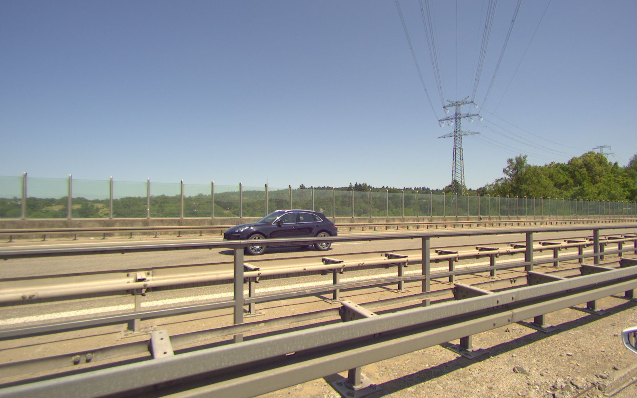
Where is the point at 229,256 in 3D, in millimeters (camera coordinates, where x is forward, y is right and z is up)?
(10748, -3025, -1758)

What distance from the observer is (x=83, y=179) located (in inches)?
757

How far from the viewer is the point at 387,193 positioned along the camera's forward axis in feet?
102

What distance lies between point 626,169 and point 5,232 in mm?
103740

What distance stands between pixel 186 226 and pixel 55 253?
901 centimetres

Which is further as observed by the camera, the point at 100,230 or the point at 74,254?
the point at 100,230

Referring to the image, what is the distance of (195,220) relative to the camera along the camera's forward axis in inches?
872

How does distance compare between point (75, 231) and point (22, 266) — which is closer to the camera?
point (22, 266)

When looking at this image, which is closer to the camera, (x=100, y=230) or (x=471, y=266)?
(x=471, y=266)

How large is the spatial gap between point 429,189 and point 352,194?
1020 centimetres

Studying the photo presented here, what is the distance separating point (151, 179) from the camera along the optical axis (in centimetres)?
2105

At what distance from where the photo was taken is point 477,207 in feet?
125

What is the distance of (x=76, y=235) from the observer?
61.8 feet

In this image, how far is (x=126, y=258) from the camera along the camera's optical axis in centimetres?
1059

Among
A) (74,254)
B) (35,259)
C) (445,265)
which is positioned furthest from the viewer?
(74,254)

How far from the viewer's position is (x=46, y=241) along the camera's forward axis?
16845 mm

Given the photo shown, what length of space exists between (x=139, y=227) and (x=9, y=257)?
8.62 m

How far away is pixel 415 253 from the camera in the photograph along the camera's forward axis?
20.7ft

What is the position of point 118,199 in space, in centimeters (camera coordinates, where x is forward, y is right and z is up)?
(2005, -1242, 9)

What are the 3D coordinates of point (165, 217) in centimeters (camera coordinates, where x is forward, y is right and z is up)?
(2120, -1012, -99)

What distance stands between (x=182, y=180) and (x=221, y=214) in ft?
11.0

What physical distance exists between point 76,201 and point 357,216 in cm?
1649

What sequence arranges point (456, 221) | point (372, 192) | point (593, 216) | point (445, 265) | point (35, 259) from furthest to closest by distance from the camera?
1. point (593, 216)
2. point (456, 221)
3. point (372, 192)
4. point (35, 259)
5. point (445, 265)
